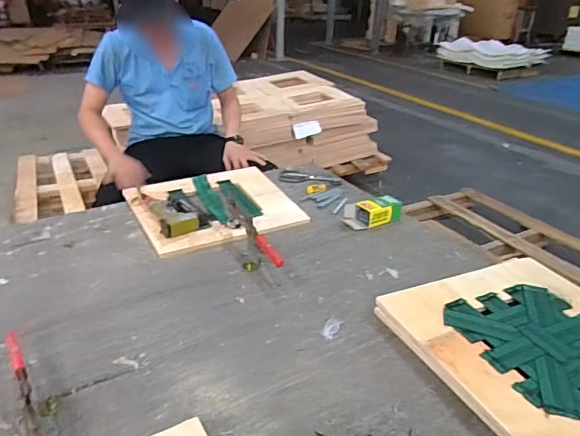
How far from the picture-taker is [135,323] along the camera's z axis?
0.889m

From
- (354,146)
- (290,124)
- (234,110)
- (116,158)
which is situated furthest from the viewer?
(354,146)

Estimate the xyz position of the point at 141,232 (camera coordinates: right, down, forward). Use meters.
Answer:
(-0.390, 0.038, 1.205)

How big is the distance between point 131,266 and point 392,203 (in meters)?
0.701

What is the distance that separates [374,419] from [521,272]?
49.6 centimetres

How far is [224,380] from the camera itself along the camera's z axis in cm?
76.6

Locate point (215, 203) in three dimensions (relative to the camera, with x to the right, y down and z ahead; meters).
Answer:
(-0.221, -0.043, 1.348)

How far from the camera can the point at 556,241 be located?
6.816 feet

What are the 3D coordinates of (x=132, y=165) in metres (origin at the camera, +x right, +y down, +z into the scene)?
(-0.521, -0.174, 1.518)

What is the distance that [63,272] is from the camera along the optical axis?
1049 millimetres

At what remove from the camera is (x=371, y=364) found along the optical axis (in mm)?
807

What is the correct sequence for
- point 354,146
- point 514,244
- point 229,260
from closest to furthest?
point 229,260 < point 514,244 < point 354,146

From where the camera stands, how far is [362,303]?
37.22 inches

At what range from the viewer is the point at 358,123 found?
2.624 meters

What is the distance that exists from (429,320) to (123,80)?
1338 mm

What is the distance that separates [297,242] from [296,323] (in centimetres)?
32.6

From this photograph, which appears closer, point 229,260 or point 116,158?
point 229,260

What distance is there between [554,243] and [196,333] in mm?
1842

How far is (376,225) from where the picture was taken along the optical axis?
1.236 m

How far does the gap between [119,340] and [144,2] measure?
1133 millimetres

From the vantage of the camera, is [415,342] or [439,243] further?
[439,243]

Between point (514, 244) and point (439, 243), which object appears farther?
point (514, 244)

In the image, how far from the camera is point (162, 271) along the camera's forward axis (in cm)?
104.0
